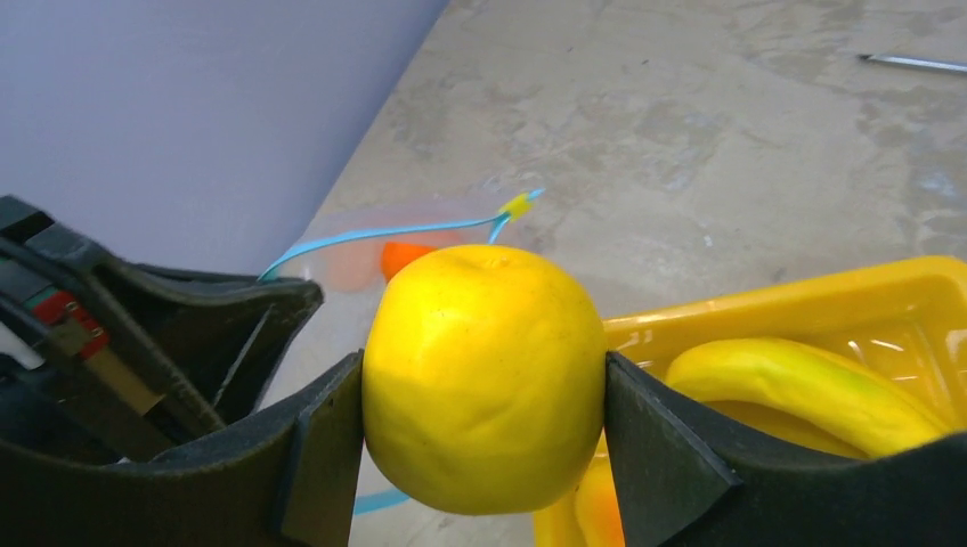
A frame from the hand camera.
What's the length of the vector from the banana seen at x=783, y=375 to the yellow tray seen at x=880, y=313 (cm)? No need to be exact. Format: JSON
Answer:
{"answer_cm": 8}
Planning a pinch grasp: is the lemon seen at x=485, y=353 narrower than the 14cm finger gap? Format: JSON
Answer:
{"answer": true}
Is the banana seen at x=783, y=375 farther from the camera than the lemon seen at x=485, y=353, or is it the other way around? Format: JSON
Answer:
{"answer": "banana"}
